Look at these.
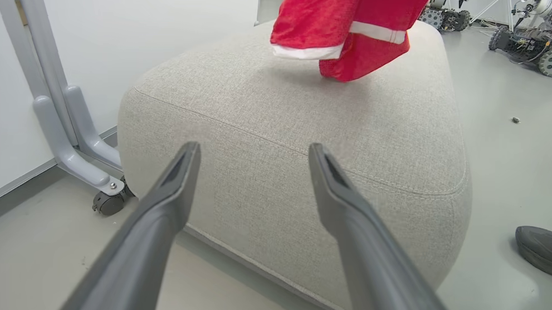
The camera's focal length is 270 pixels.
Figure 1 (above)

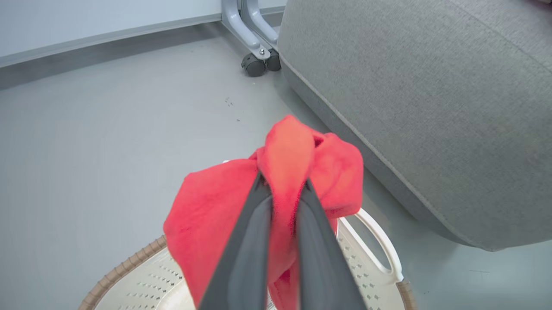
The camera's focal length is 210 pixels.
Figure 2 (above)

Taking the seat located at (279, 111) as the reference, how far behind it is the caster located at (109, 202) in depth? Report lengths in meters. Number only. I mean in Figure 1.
0.206
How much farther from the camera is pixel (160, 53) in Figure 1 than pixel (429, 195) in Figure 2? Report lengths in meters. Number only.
0.481
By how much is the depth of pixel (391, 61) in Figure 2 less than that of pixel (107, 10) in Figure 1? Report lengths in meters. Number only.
0.304
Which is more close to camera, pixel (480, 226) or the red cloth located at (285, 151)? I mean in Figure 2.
red cloth located at (285, 151)
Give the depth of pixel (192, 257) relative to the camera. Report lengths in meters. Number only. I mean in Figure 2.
0.090
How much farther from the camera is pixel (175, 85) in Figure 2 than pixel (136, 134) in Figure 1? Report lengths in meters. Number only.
0.095
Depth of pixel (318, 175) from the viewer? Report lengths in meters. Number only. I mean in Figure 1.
0.096
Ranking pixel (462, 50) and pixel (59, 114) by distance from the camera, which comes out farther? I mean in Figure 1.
pixel (462, 50)
